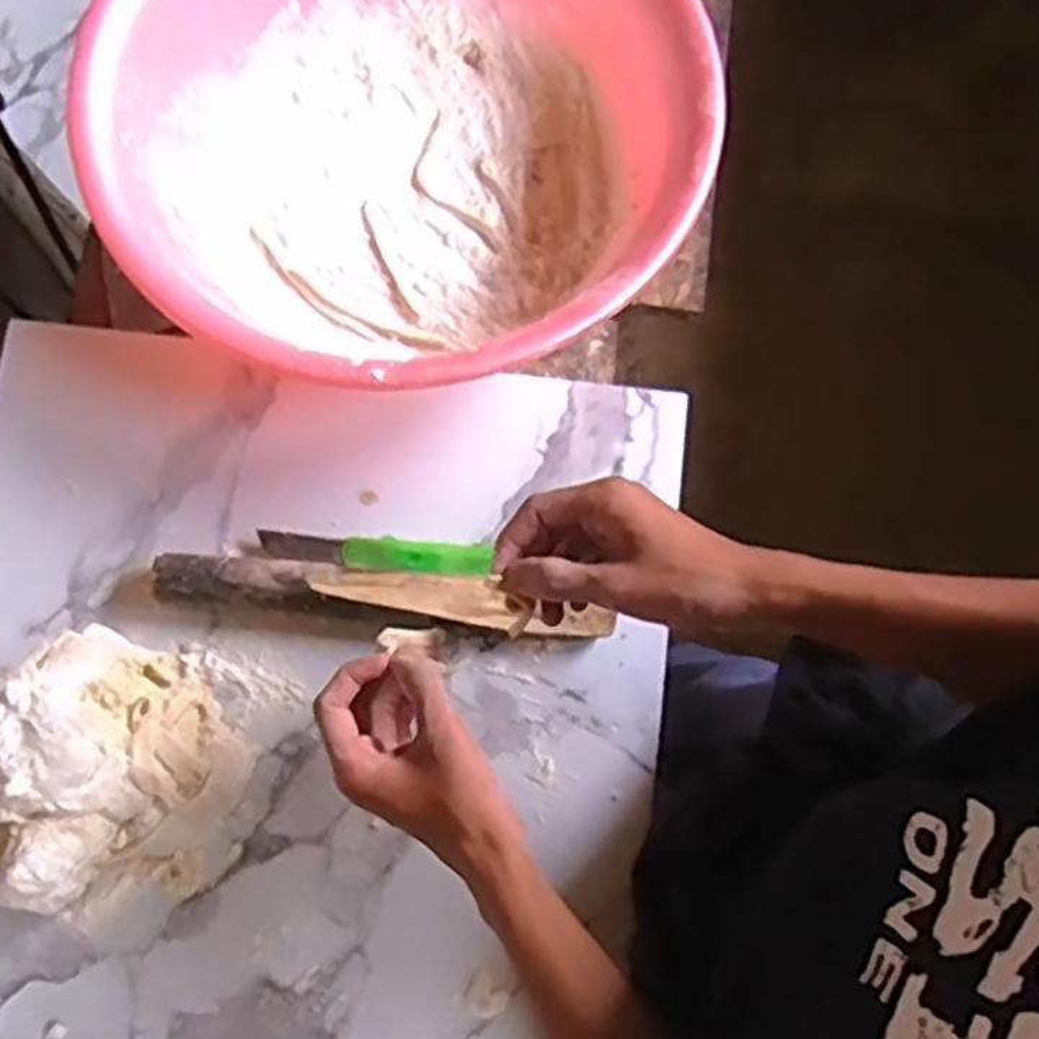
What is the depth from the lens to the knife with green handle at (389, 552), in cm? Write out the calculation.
Edge pixels: (260, 548), (493, 560)
Real span across the view ≈ 16.0 cm
Span in pixels = sqrt((493 - 260)^2 + (560 - 548)^2) = 233 px
Focal length ≈ 970 px
Distance from the camera = focal length * real span / span in pixels = 970 * 16.0 / 233 = 66.6 cm
